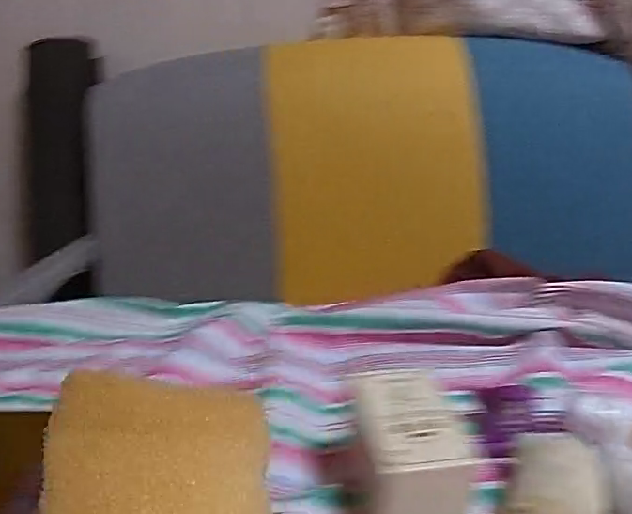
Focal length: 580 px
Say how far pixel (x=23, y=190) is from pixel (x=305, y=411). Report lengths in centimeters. Around 125.3 centimetres.
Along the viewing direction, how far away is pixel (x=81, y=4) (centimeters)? I'd estimate 124.4 centimetres.
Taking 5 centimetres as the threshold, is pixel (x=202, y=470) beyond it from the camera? Yes
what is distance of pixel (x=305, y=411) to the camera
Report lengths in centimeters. Maybe 41.5 centimetres.
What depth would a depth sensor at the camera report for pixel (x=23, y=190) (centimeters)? 137.4 centimetres, roughly.
